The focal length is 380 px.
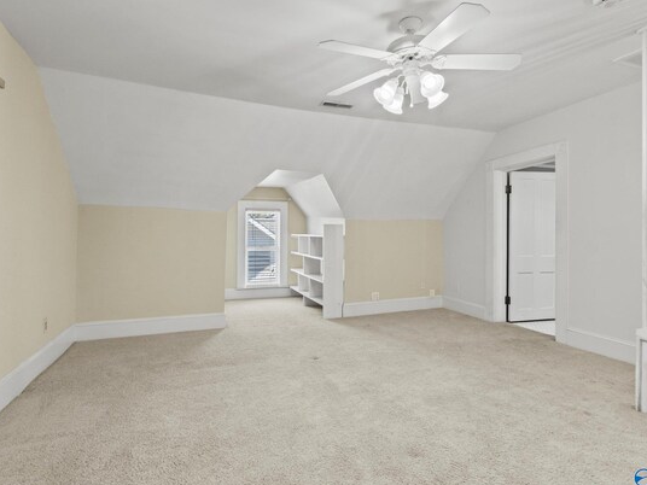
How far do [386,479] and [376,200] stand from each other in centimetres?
405

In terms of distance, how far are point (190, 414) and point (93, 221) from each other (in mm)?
2805

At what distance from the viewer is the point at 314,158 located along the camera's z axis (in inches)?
183

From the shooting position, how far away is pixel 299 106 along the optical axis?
12.8 ft

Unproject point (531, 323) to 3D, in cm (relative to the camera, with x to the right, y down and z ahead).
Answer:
(277, 108, 507)

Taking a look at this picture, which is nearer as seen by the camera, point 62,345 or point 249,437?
point 249,437

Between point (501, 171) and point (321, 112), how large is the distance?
8.41 ft

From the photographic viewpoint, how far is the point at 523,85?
3.41 meters

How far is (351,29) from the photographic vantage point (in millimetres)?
2423

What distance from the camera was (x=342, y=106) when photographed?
12.7ft

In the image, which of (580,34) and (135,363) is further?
(135,363)

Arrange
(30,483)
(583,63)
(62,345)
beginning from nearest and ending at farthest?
(30,483)
(583,63)
(62,345)

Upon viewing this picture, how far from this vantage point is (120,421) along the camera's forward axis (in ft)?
7.76

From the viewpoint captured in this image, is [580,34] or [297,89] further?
[297,89]

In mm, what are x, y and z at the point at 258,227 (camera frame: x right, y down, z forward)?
(-1217, -287, 7114)

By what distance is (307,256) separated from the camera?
6.22 metres

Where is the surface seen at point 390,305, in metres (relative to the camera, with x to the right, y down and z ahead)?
(1.00, 0.95, 5.69)

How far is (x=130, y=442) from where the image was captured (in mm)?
2129

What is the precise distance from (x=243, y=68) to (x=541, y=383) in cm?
344

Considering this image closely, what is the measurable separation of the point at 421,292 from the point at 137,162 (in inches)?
170

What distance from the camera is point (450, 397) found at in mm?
2722

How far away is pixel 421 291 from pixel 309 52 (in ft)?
13.7

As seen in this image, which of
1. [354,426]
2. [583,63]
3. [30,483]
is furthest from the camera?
[583,63]
